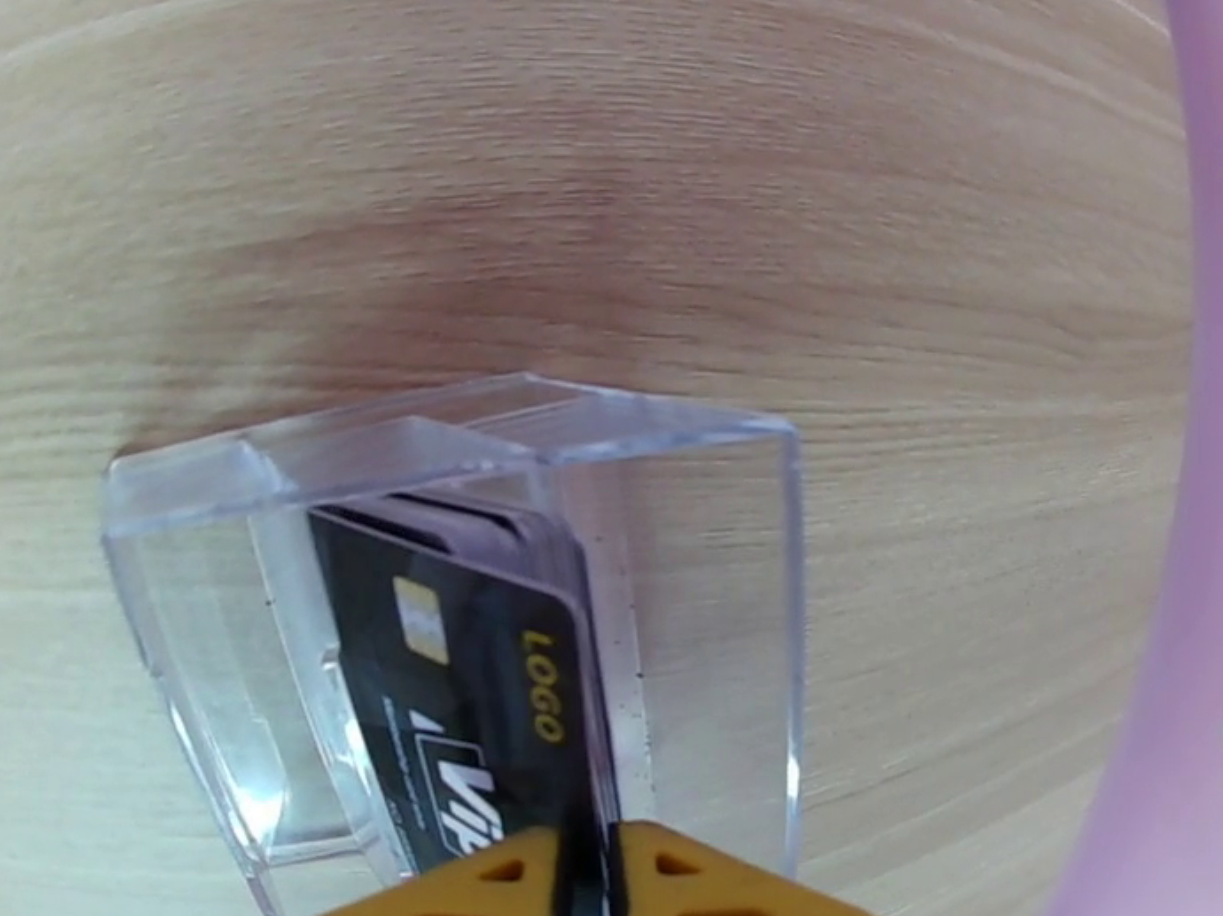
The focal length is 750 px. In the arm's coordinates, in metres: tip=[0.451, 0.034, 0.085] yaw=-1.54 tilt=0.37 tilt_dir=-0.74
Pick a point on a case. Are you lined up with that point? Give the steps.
Case: at (677, 491)
Going straight down, the gripper lands at: (501, 634)
Error right in the image: about 0.040 m
Error up in the image: about 0.030 m
Image right, in the arm's axes = (cos(yaw), sin(yaw)) = (cos(-1.54), sin(-1.54)) = (0.031, -1.000)
Image up, in the arm's axes = (-sin(yaw), cos(yaw)) = (1.000, 0.031)
Move = error right * image right + error up * image up = 0.040 * (0.031, -1.000) + 0.030 * (1.000, 0.031) = (0.031, -0.039) m
Target = tip + move = (0.451, 0.034) + (0.031, -0.039) = (0.482, -0.005) m
Distance to move = sqrt(0.031^2 + (-0.039)^2) = 0.050 m
Lined up (within 0.02 m)? 0.050 >= 0.02, so no
